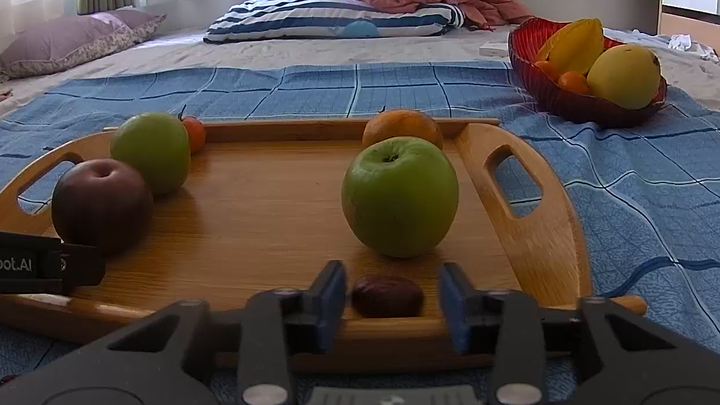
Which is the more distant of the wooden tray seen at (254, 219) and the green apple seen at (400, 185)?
It's the wooden tray.
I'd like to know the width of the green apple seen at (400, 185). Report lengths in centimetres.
5.7 cm, roughly.
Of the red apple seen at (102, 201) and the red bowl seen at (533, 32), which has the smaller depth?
Closer: the red apple
